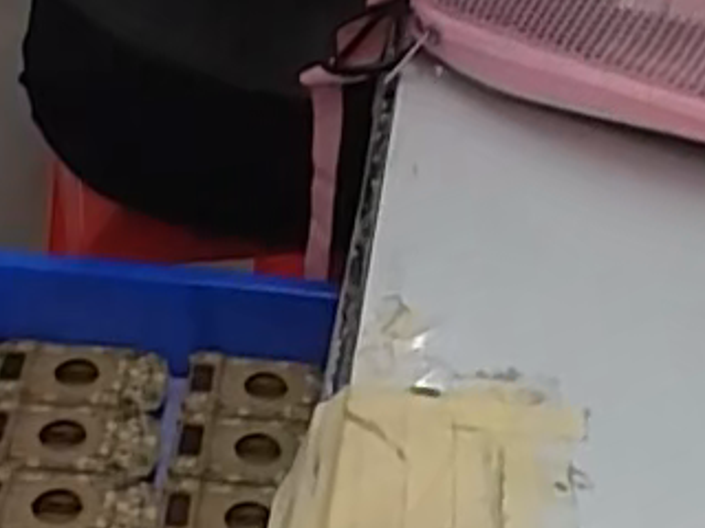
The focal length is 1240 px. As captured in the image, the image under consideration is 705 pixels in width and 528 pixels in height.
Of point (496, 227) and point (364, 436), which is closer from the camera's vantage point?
point (364, 436)

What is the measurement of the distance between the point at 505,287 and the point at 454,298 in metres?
0.022

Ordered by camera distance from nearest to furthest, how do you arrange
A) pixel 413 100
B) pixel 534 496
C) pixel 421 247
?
1. pixel 534 496
2. pixel 421 247
3. pixel 413 100

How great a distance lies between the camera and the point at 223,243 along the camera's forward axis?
3.418 ft

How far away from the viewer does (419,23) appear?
600 mm

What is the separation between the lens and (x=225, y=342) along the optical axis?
724mm

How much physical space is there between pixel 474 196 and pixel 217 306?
0.255 m

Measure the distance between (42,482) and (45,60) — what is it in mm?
411

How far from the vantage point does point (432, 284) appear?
0.441 metres

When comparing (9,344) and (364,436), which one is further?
(9,344)

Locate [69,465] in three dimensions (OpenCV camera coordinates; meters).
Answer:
(-0.148, 0.105, 0.648)

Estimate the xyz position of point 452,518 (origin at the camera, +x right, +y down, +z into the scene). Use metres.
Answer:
(0.028, 0.070, 0.342)

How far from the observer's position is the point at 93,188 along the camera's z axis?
3.335 ft

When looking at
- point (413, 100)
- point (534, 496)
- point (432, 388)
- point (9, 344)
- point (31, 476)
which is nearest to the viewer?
point (534, 496)

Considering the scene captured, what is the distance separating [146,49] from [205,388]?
30.3cm

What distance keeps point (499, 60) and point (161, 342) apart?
286 mm

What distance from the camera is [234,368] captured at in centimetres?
71.7

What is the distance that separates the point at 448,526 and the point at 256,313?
15.32 inches

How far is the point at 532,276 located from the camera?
1.491ft

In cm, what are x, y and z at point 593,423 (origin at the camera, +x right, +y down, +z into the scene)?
(7.6, 5.0, 38.9)

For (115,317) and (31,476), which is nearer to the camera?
(31,476)

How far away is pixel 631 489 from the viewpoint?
368 millimetres

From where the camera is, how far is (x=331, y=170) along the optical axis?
2.641 feet
